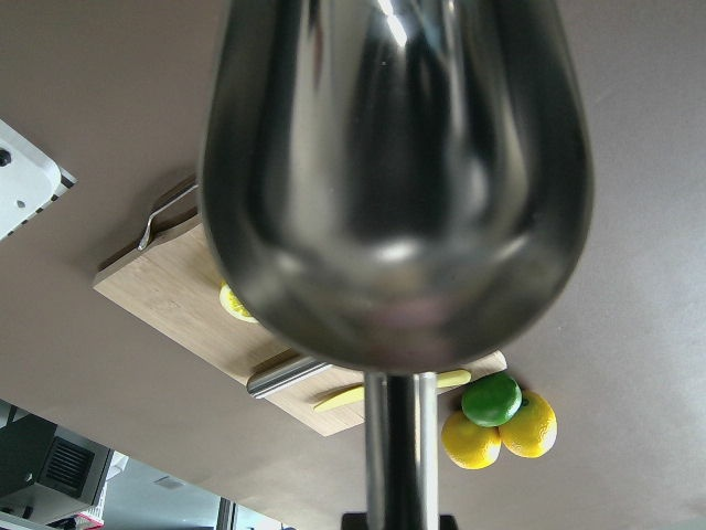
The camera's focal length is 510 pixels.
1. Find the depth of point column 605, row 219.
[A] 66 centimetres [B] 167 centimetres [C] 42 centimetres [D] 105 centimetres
[C] 42 centimetres
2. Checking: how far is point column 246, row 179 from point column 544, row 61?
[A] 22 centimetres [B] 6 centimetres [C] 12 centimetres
[C] 12 centimetres
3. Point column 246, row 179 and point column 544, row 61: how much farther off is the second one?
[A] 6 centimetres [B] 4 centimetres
[A] 6 centimetres
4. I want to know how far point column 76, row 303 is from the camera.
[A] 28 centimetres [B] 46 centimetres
[B] 46 centimetres
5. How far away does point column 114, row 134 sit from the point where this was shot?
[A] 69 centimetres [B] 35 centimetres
[B] 35 centimetres
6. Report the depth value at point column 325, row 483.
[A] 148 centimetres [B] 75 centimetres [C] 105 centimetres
[B] 75 centimetres
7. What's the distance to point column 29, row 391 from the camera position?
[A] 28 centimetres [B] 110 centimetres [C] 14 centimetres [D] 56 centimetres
[D] 56 centimetres
